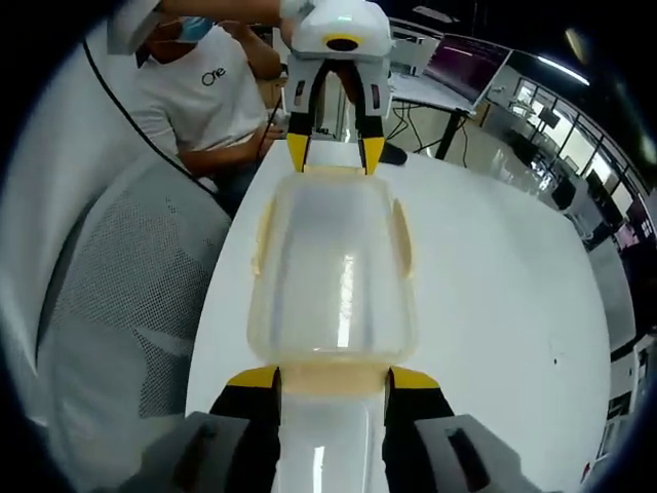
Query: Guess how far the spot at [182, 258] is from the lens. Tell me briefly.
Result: It's roughly 0.243 metres from the lens.
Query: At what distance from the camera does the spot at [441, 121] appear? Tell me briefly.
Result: 2.132 metres from the camera.
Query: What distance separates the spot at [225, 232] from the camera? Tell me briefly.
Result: The camera is 0.315 metres from the spot at [225, 232].
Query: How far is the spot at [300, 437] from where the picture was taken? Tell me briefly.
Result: Depth: 0.170 metres.
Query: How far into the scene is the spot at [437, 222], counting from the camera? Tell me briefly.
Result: Somewhere near 0.336 metres.
